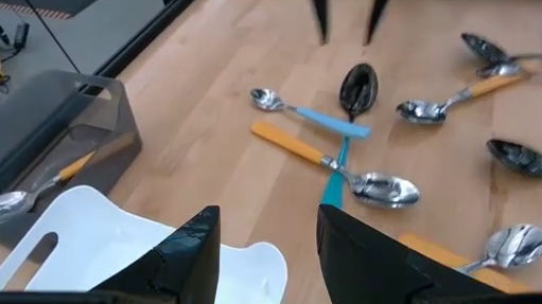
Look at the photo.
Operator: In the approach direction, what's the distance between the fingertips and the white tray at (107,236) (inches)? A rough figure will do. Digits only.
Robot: 7
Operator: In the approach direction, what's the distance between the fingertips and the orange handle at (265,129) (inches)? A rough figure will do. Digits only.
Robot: 11
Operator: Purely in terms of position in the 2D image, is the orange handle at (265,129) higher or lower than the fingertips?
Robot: Higher
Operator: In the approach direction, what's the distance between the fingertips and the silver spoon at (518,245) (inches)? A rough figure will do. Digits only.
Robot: 5
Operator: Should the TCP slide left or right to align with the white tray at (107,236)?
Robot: left
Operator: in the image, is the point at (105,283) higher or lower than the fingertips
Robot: Lower
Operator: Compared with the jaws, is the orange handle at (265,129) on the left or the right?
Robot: right
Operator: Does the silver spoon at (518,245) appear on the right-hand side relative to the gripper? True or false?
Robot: True
